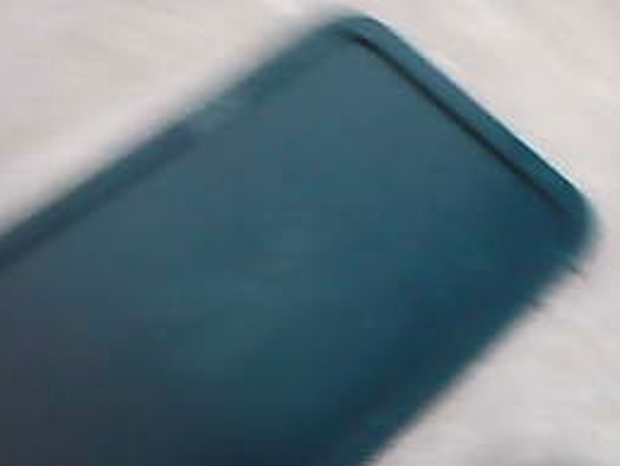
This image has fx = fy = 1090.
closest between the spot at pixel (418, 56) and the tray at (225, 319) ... tray at (225, 319)
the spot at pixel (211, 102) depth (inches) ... 19
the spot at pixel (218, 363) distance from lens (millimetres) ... 417
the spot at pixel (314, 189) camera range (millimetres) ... 462
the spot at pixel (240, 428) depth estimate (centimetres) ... 40
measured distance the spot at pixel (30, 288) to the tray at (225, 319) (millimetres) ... 75
